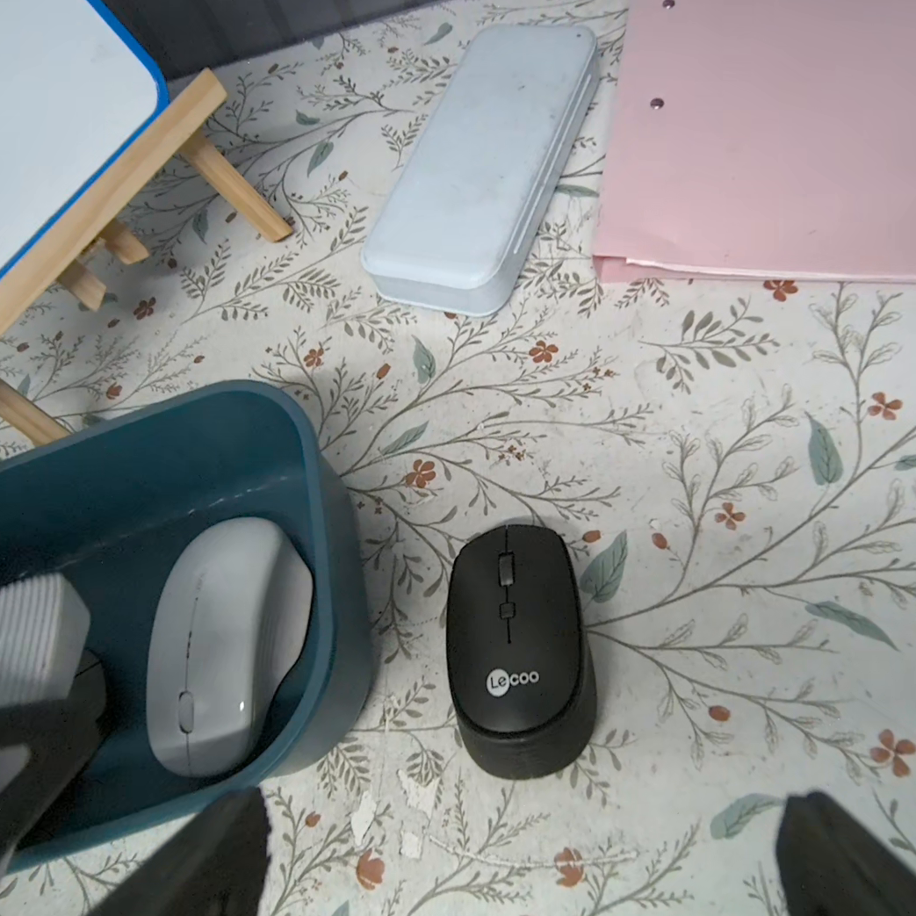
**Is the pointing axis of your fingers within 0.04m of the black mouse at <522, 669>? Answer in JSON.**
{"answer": false}

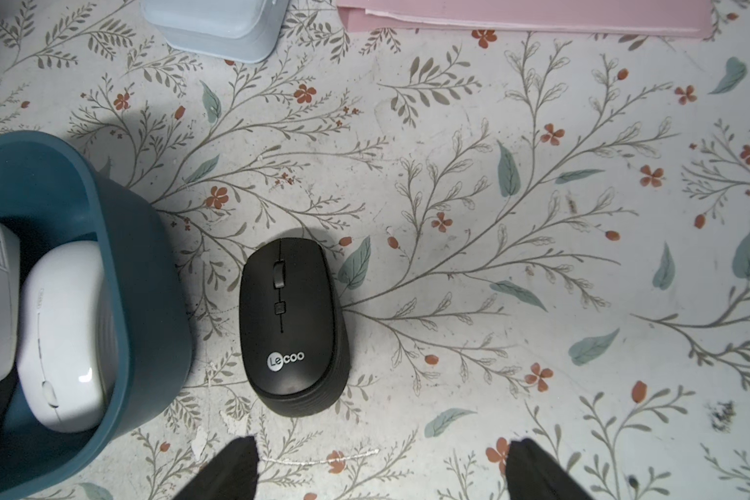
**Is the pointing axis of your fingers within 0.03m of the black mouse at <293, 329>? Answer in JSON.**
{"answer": false}

